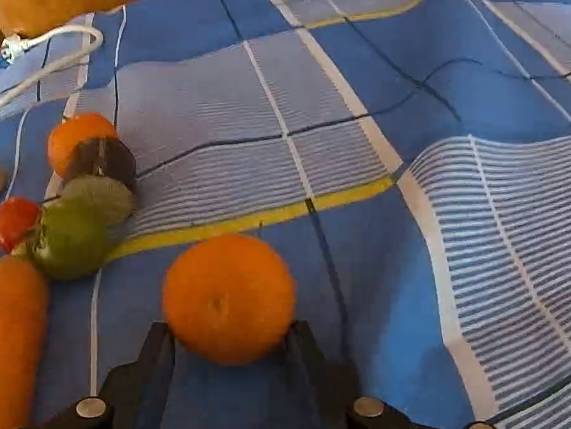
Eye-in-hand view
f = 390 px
Horizontal move in the image needed to bring the large orange @ (229, 291) to the green tomato @ (71, 245): left.
The side of the image the carrot must move toward to reach the large orange @ (229, 291) is the right.
